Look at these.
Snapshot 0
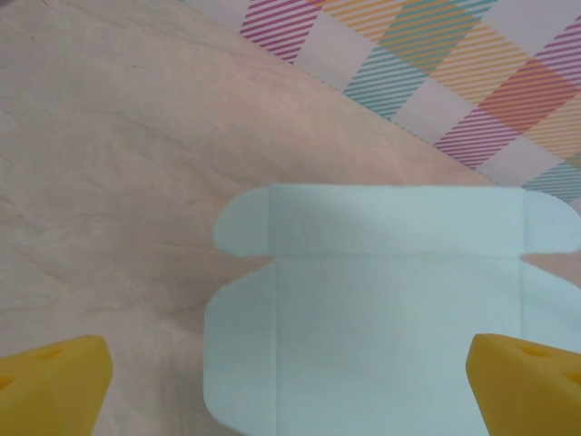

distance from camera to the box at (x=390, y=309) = 20.2 centimetres
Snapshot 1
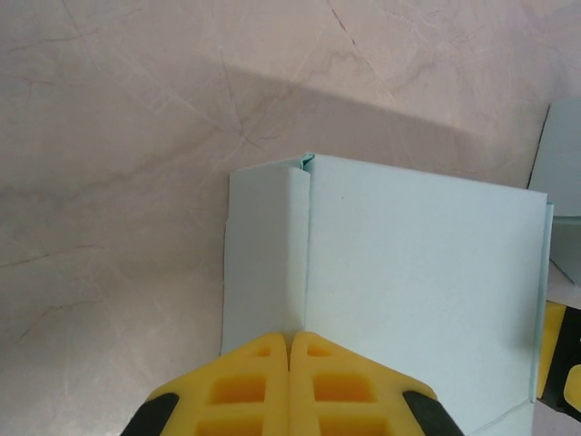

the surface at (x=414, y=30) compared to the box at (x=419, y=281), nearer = The box at (x=419, y=281)
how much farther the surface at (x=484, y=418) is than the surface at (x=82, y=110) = 5.4 centimetres
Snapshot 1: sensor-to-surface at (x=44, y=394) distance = 9.6 centimetres
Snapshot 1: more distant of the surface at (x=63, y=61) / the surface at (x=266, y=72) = The surface at (x=266, y=72)
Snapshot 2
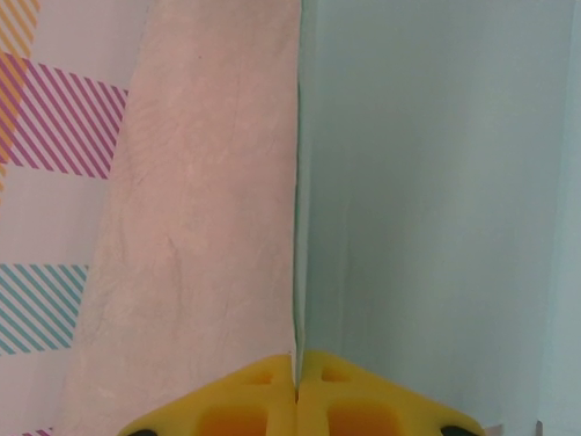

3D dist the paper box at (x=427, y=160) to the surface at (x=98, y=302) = 35.9 centimetres
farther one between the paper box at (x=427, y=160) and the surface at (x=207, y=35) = The surface at (x=207, y=35)
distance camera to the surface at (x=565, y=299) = 15.2 centimetres
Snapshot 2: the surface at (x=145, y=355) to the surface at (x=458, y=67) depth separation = 21.3 centimetres
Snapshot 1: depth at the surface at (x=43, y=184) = 9.3 centimetres
